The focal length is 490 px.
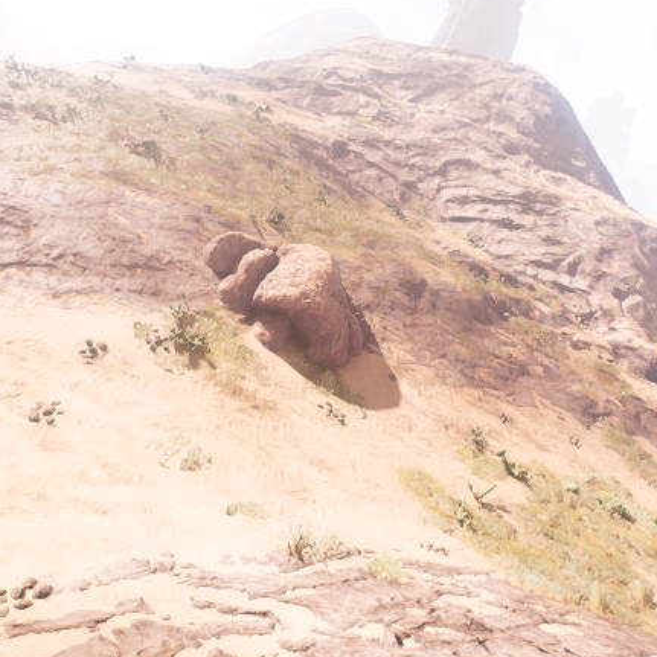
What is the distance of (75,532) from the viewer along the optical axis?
6827mm

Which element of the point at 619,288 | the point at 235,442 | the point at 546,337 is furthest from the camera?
the point at 619,288

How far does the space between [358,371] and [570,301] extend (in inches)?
639

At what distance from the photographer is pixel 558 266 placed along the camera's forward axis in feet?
91.0

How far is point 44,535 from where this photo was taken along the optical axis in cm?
660

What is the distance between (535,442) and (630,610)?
822 centimetres

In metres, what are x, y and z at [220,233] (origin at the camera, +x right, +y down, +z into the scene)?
(-3.80, -3.35, 16.60)

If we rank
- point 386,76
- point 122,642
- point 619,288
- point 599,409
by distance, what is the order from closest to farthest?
point 122,642 < point 599,409 < point 619,288 < point 386,76

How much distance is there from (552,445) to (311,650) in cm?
1394

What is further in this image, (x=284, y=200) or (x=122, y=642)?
(x=284, y=200)

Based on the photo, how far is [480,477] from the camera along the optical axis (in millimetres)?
13115

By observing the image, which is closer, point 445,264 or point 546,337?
point 546,337

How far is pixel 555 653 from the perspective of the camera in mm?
5366

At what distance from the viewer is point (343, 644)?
5154mm

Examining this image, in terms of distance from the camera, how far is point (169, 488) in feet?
28.1

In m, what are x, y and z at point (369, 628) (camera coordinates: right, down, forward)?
(0.41, 3.09, 5.55)

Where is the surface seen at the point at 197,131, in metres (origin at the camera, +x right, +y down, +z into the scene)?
(-6.21, -9.33, 21.81)

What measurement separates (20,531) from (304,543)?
151 inches

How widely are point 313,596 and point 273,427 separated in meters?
5.70

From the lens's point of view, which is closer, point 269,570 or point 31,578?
point 31,578

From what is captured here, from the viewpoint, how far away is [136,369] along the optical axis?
11.5 m

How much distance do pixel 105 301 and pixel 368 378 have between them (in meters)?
7.88

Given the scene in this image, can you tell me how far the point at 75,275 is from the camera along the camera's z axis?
42.7 feet
